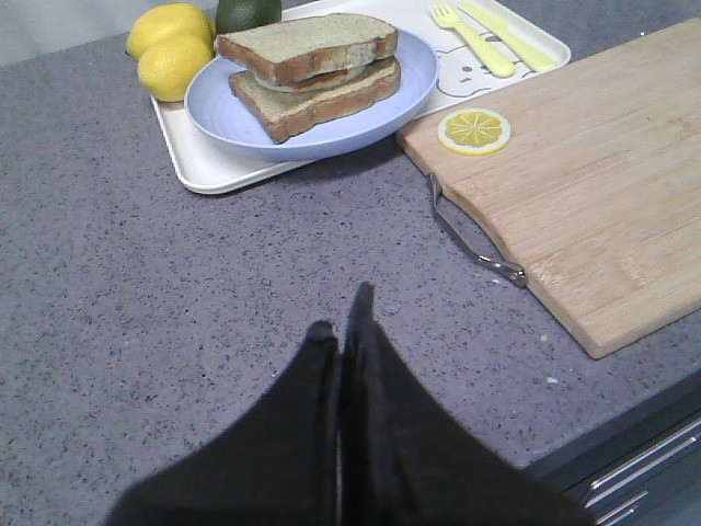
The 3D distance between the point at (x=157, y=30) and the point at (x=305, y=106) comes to 19.6 centimetres.
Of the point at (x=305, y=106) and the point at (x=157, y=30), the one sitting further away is the point at (x=157, y=30).
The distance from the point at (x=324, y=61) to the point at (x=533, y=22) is 27.7 centimetres.
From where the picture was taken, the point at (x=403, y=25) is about 59.5 centimetres away.
